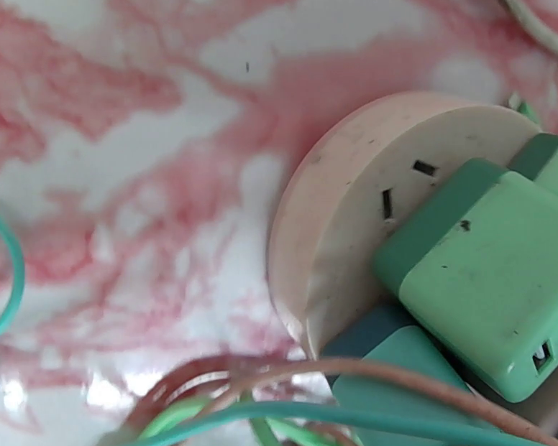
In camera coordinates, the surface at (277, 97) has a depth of 131mm.
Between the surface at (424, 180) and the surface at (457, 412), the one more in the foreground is the surface at (457, 412).
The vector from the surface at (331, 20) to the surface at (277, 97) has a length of 28mm.
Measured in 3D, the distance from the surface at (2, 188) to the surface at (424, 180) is 110mm.
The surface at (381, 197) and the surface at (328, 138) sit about 27mm from each other.
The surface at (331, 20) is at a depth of 130mm.
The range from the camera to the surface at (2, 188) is 112mm.
